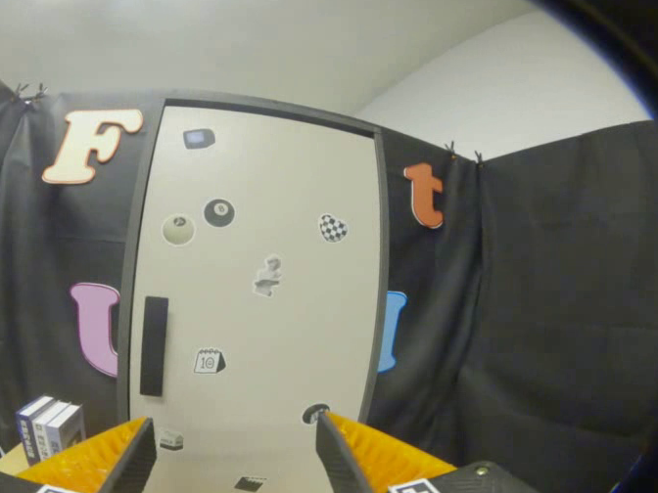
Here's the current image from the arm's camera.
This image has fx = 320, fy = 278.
### I want to know how far the point at 436,262 is from the camera. Report lengths in centimetres.
Maybe 111.9 centimetres.

### distance camera the tall white cabinet located at 256,312
Report lengths in centimetres.
Its depth is about 39.9 centimetres.

### which is deeper the black vertical handle located at 153,345 or the point at 233,175
The point at 233,175, it's more distant.

### Compared with the point at 445,236, is the point at 132,359 closer to the camera? Answer yes or no.
yes

### How far is the point at 170,481 from me, looking through this camera? Report lengths in centimetres.
Maybe 31.7 centimetres.

### Out of the point at 203,461 and the point at 303,477, which is closer in?
That's the point at 203,461.

### i need the depth for the small box located at 50,427
Report lengths in centimetres.
Maybe 35.1 centimetres.

